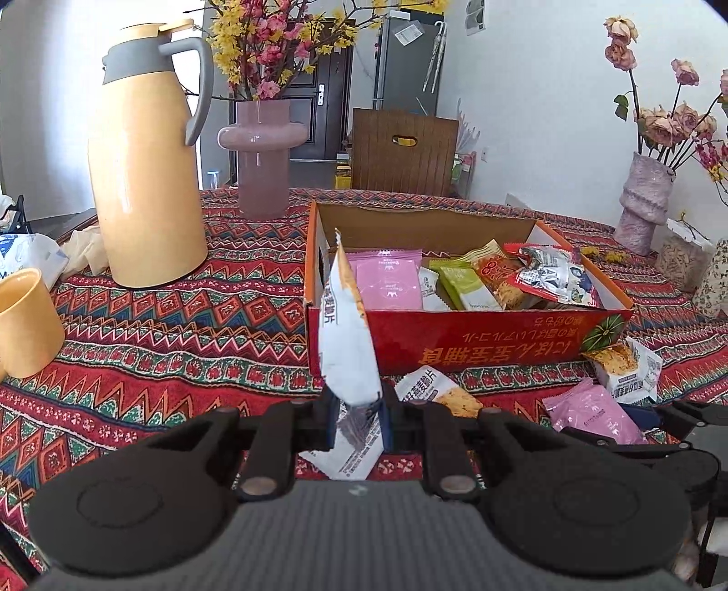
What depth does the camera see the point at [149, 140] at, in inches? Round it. Roughly 11 inches
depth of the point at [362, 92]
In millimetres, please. Roughly 3881 millimetres
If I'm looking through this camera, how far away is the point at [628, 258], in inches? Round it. Roughly 23 inches
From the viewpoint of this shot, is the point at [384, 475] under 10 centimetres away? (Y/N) N
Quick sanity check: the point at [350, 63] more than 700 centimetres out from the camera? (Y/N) N
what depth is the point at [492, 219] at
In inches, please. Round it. Roughly 17 inches
